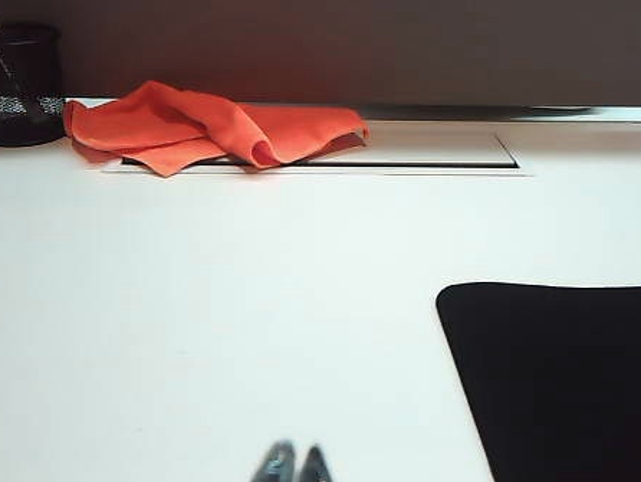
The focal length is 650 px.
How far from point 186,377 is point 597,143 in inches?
20.33

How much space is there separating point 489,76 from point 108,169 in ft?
1.31

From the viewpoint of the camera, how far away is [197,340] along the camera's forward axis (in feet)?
1.26

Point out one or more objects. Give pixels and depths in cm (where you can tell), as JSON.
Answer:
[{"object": "black mesh pen cup", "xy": [15, 84]}, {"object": "orange cloth", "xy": [213, 128], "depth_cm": 62.6}]

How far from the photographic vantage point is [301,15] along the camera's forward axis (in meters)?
0.65

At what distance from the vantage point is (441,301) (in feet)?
1.36

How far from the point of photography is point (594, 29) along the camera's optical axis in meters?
0.66

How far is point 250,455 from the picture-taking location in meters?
0.31

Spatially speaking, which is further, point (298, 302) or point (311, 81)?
point (311, 81)

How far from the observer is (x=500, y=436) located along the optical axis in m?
0.32

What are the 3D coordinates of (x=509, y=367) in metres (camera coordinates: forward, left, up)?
(0.361, -0.105, -0.070)

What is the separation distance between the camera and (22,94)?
626mm

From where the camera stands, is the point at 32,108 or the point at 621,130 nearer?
the point at 32,108

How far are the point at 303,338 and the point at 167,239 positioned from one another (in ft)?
0.50

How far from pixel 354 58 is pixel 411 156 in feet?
0.42

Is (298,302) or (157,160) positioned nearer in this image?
(298,302)

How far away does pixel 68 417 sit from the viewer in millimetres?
334

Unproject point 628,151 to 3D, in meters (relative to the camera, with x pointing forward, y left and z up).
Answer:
(0.652, -0.317, 0.092)
